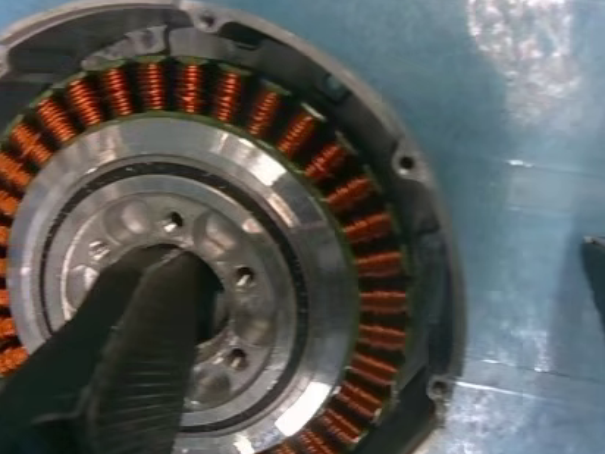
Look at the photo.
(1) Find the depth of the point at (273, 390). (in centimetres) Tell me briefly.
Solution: 9.7 cm from the camera.
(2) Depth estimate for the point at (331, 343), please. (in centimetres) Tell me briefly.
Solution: 9.5 cm from the camera.
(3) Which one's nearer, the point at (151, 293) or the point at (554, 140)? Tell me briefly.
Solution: The point at (151, 293) is in front.
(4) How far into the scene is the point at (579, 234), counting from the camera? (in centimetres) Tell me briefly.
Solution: The camera is 10.5 cm from the point at (579, 234).
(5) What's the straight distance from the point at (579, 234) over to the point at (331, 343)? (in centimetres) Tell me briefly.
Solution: Straight line: 5.1 cm.
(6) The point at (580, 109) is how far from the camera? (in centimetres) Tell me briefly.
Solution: That's 10.1 cm.
